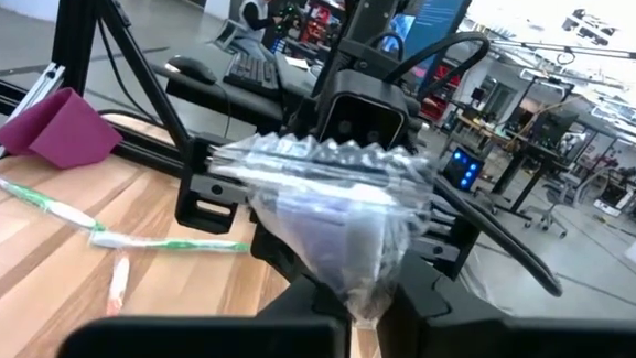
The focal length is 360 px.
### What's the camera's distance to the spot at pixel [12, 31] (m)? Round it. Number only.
3.22

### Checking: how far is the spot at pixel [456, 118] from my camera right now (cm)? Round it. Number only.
542

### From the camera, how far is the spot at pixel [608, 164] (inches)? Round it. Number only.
191

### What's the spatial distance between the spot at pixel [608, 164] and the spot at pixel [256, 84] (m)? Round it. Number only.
5.71

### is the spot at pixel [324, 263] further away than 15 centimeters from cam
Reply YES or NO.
NO

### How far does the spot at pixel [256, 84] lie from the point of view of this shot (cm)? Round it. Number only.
102

